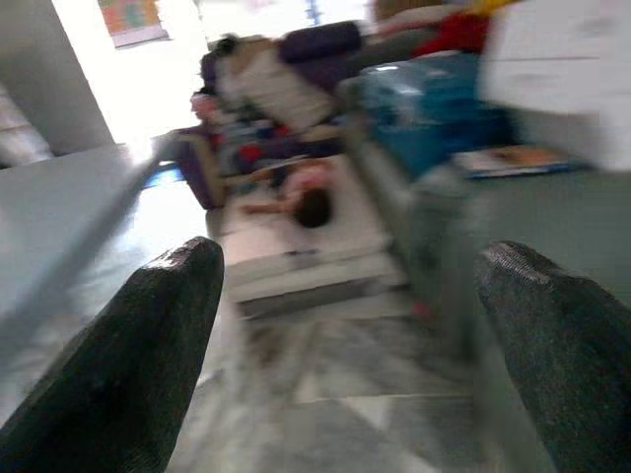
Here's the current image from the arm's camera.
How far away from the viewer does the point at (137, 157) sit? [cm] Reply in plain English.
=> About 70 cm from the camera.
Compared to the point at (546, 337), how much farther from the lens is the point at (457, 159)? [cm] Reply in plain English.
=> Looks like 77 cm.
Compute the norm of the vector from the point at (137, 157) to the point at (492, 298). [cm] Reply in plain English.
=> The distance is about 71 cm.
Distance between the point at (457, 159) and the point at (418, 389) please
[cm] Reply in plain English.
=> About 57 cm, straight-line.
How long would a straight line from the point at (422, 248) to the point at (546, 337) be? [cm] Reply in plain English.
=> Close to 92 cm.
